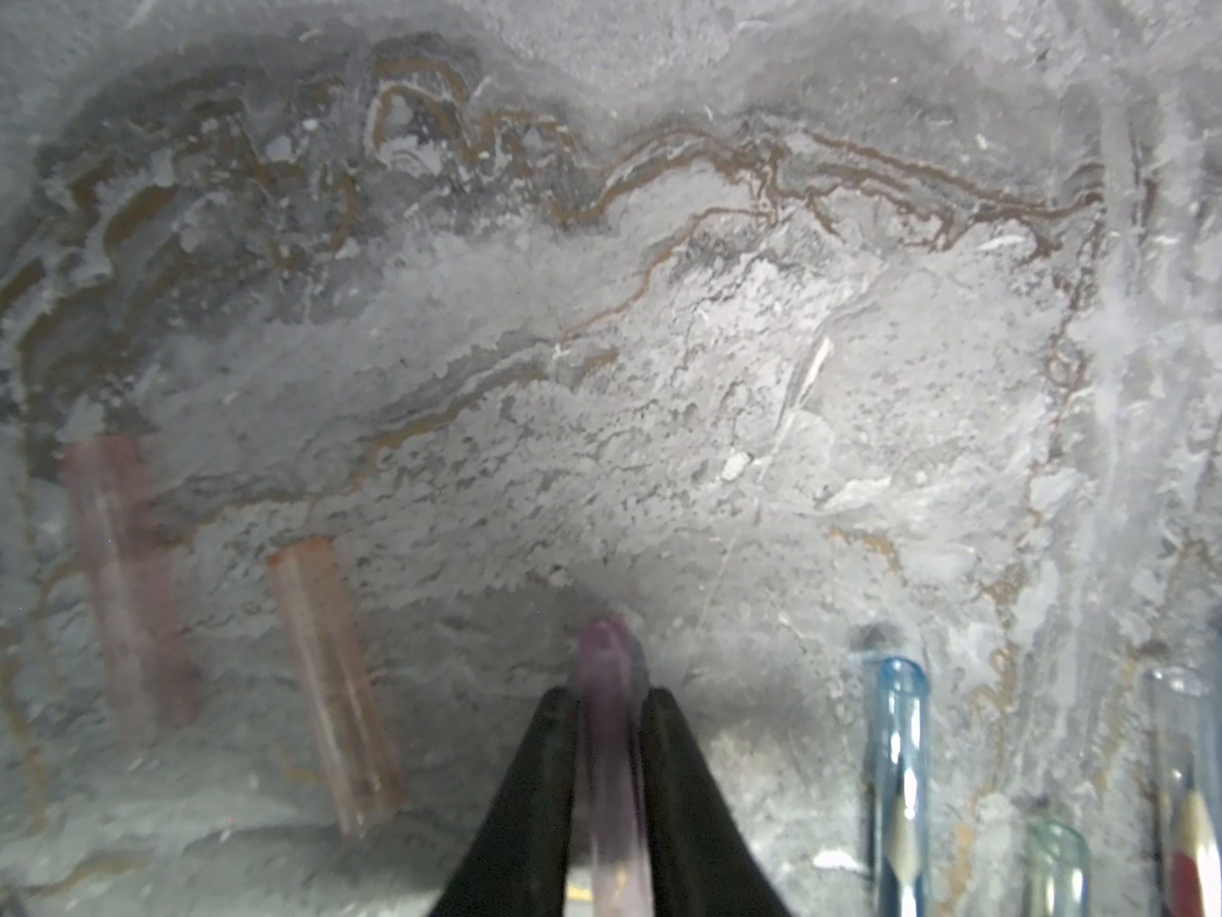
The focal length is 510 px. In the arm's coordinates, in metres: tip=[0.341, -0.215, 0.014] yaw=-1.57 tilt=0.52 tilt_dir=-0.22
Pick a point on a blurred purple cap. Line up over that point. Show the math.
Blurred purple cap: pixel (605, 659)
Spot straight below the gripper: (611, 724)
Gap right in the image ≈ -0.001 m
Gap up in the image ≈ 0.011 m
Image right, in the arm's axes = (cos(yaw), sin(yaw)) = (cos(-1.57), sin(-1.57)) = (0.001, -1.000)
Image up, in the arm's axes = (-sin(yaw), cos(yaw)) = (1.000, 0.001)
Move = gap right * image right + gap up * image up = -0.001 * (0.001, -1.000) + 0.011 * (1.000, 0.001) = (0.011, 0.001) m
Target = tip + move = (0.341, -0.215) + (0.011, 0.001) = (0.352, -0.214) m
Length of the move = sqrt(0.011^2 + 0.001^2) = 0.011 m
Lined up to begin with (within 0.02 m)? 0.011 < 0.02, so yes
